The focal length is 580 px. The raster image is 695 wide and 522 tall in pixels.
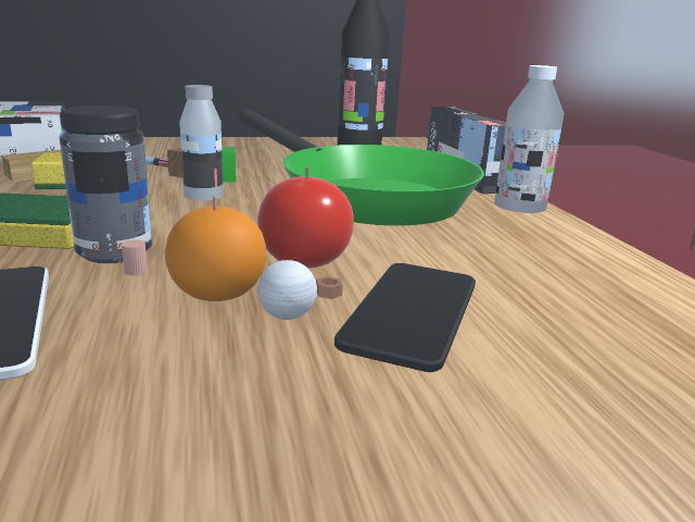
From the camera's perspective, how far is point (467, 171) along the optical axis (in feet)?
2.404

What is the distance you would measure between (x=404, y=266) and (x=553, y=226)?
0.785ft

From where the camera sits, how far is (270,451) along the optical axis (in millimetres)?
293

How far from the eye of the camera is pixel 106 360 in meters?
0.362

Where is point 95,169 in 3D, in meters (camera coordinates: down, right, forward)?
(-0.074, -0.203, 0.463)

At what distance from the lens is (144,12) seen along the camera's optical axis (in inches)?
44.61

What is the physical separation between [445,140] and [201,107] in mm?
365

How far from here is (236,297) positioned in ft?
1.431

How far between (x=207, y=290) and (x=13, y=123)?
0.568 metres

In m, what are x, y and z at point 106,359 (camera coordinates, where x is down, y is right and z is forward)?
(0.062, -0.151, 0.363)

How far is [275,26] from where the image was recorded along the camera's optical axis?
120.0 cm

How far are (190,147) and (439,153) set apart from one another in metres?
0.326

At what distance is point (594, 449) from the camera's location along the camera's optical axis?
309mm

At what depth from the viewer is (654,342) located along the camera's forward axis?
1.381ft

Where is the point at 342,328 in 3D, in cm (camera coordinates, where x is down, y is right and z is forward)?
(4.6, -0.3, 39.8)

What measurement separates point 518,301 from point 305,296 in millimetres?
179

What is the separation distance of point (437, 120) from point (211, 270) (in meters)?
0.559

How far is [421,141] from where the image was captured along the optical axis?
109.4 cm
